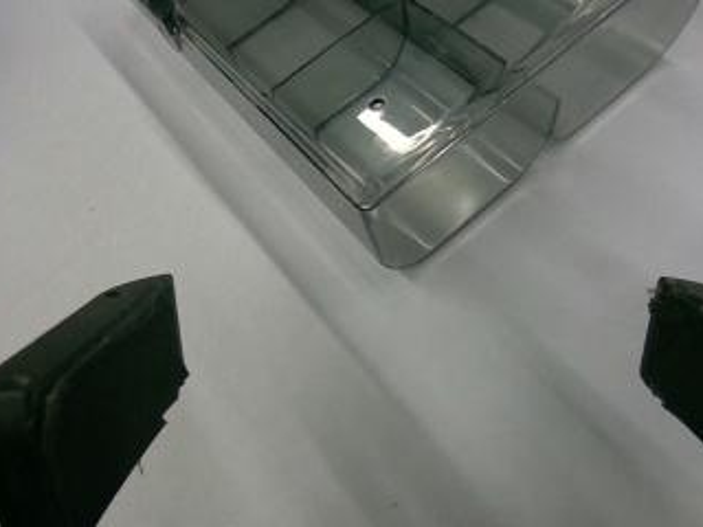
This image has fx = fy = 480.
How far is the spot at pixel x=451, y=372 from me, looking through this camera?
Answer: ~4.9 inches
How far is the spot at pixel x=328, y=354 from me, looking through this camera?
Answer: ~5.2 inches
How far is the spot at pixel x=504, y=286 from me, looking through this camera?
Answer: ~5.1 inches
